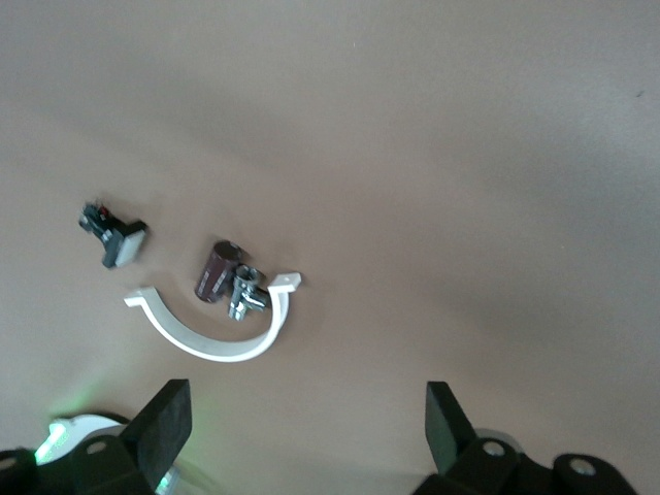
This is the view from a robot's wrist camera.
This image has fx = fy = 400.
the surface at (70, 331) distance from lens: 19.8 inches
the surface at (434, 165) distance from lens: 12.8 inches
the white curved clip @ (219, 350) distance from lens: 17.6 inches
